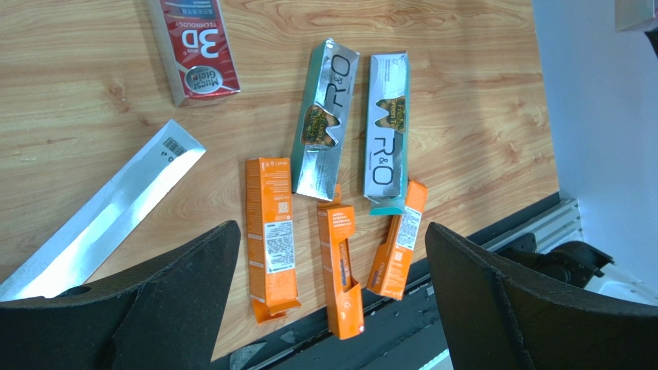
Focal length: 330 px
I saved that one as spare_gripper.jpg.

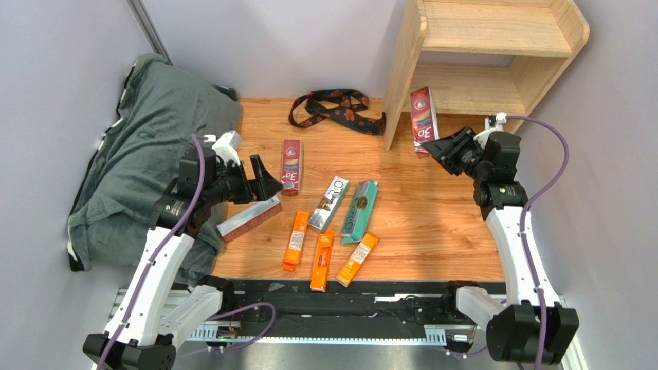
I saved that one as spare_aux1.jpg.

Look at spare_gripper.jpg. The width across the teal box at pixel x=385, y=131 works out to 53 mm.
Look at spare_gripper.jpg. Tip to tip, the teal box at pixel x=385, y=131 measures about 209 mm.
